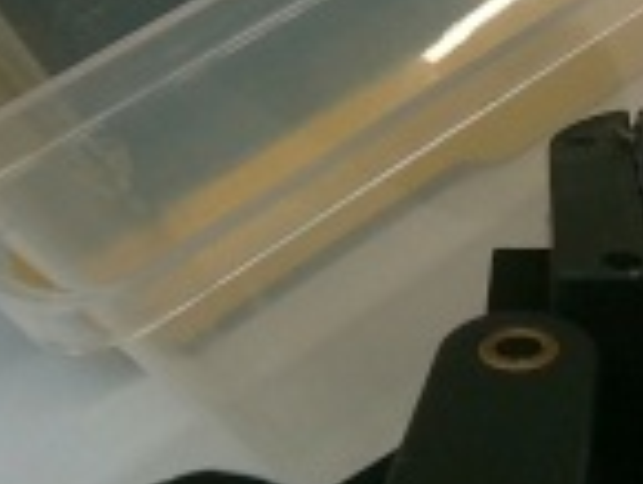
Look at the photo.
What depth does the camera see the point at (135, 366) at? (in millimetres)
Approximately 187 mm.

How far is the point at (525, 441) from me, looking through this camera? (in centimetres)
Approximately 6.3 cm.

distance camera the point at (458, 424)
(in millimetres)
Approximately 65 mm.

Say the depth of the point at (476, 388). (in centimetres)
Approximately 6.8 cm.

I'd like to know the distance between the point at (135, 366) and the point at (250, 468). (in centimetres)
Approximately 3.3 cm.

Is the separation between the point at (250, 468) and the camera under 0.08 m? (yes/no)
No.

